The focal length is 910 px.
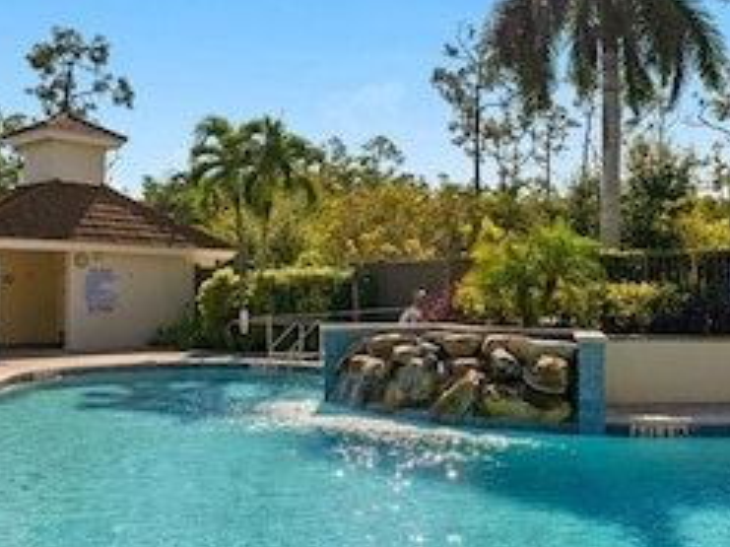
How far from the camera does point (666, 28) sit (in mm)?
22524

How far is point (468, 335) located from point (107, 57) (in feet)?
146

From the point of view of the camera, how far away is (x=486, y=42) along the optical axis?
23953mm

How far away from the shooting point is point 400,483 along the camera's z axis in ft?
32.8

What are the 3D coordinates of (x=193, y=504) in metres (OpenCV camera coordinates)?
(-1.70, 2.30, 9.02)

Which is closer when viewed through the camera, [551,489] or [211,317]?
[551,489]

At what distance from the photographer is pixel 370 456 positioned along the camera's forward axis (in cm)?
1151

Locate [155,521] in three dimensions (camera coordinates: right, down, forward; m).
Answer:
(-1.93, 2.29, 8.35)

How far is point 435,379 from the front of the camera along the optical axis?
14727 millimetres

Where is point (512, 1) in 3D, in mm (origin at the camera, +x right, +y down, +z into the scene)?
(3827, -7011, 23574)

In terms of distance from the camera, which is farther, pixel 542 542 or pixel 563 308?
pixel 563 308

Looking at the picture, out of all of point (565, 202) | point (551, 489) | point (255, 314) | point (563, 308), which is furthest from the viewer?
point (565, 202)

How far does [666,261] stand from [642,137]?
69.3ft

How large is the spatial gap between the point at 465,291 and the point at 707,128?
1186 inches

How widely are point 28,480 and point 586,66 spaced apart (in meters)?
17.9

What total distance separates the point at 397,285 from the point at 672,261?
27.0ft

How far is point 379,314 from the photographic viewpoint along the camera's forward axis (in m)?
25.0

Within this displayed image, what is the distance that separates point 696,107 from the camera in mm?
41665

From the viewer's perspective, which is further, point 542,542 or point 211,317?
point 211,317

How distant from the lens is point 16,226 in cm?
2401

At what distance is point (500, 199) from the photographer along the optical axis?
37.6 metres

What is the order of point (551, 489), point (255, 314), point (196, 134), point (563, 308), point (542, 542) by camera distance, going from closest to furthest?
point (542, 542)
point (551, 489)
point (563, 308)
point (255, 314)
point (196, 134)

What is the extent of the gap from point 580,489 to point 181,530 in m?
4.38
